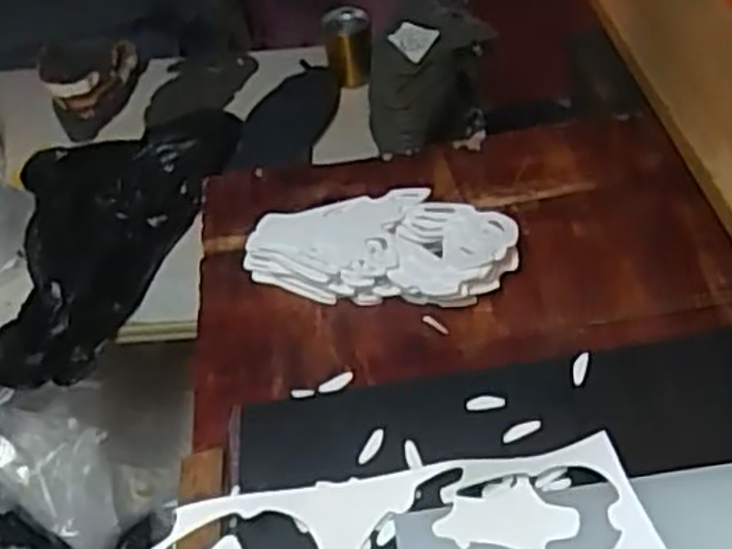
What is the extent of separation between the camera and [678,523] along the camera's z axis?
1.898ft

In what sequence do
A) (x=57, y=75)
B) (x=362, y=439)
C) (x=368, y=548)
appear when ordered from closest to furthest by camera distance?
1. (x=368, y=548)
2. (x=362, y=439)
3. (x=57, y=75)

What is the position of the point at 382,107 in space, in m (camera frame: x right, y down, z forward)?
(0.019, -0.197, 1.026)

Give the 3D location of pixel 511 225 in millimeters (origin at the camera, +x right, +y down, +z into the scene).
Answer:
(132, -44, 776)

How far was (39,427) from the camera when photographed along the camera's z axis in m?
1.319

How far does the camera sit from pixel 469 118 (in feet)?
3.978

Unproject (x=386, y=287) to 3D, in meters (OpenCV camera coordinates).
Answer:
(0.018, 0.011, 0.770)

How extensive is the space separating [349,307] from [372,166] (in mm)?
210

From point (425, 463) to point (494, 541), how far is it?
3.74 inches

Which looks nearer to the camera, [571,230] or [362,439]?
[362,439]

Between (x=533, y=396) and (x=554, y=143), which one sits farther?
(x=554, y=143)

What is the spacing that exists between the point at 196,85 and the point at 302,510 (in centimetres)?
91.2

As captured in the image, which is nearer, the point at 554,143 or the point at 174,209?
the point at 554,143

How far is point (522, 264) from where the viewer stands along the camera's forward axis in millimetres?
782

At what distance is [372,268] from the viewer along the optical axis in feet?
2.527

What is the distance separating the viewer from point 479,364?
2.354 ft

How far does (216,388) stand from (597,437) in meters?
0.323

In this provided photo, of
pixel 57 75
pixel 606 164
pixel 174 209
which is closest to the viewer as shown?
pixel 606 164

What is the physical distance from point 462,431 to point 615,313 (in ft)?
0.579

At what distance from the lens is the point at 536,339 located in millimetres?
729

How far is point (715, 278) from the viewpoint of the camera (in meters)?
0.732

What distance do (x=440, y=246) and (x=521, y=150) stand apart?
170 mm

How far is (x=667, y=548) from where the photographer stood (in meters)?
0.563
